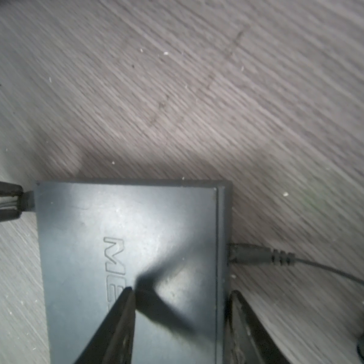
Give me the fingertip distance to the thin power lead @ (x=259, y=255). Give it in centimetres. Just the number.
3.9
